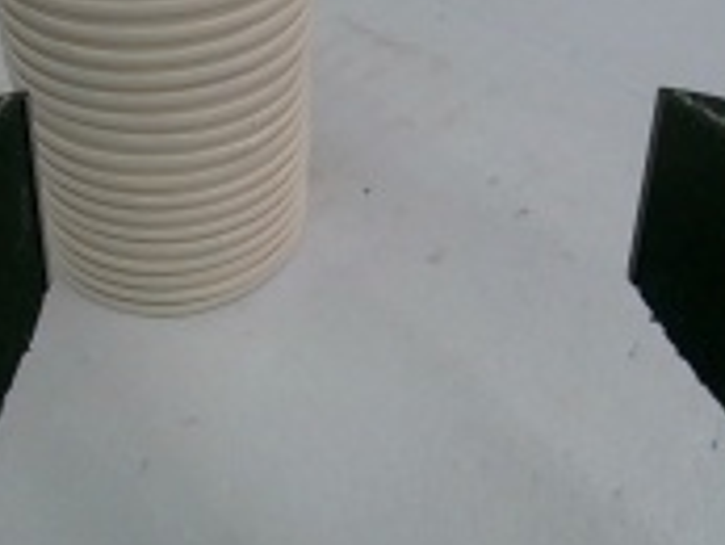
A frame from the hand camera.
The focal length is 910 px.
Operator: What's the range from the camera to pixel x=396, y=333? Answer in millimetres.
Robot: Somewhere near 229 millimetres.
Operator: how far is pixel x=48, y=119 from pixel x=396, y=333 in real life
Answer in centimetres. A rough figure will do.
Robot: Straight line: 10 centimetres.
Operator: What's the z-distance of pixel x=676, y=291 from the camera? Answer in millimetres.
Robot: The depth is 107 millimetres.
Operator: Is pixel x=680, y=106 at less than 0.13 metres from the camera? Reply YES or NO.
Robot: YES.
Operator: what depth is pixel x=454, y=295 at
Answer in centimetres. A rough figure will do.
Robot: The depth is 24 centimetres.
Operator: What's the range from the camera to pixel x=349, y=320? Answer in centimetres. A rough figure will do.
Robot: The depth is 23 centimetres.
